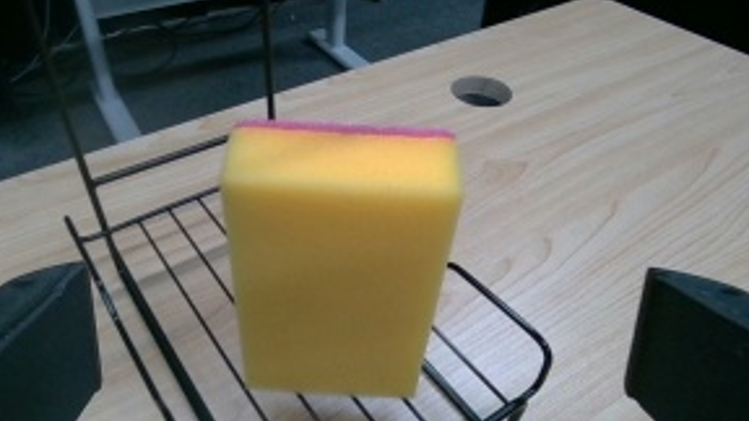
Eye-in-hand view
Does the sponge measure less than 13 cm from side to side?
Yes.
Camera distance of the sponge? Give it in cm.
Around 15.9 cm.
